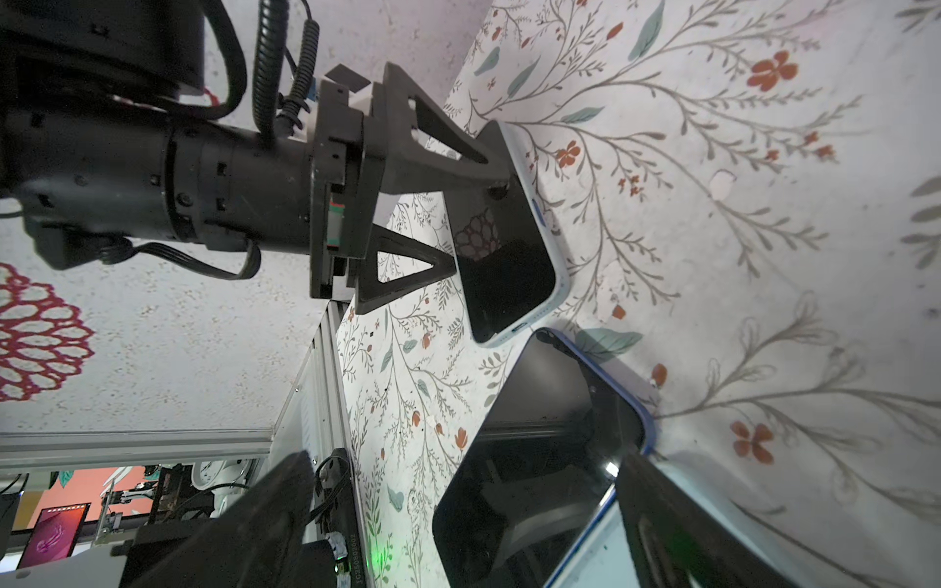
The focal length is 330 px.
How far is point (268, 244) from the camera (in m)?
0.16
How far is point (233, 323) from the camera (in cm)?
45.4
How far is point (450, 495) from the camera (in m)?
0.20
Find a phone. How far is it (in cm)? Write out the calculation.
Location: (531, 488)
Endpoints: (476, 436), (591, 525)
Apparent span = sqrt((591 - 476)^2 + (525 - 436)^2) = 145 px
True span: about 7.2 cm
Distance from the camera = focal length * true span / apparent span = 330 * 7.2 / 145 = 16.4 cm
